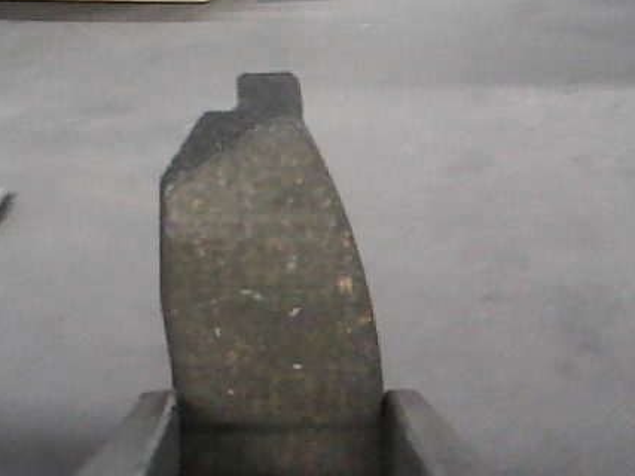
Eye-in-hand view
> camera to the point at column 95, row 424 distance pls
Around 45.9 cm.
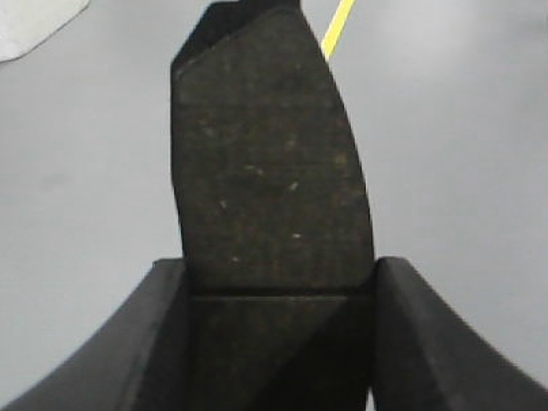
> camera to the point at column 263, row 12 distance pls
Around 12.7 cm.
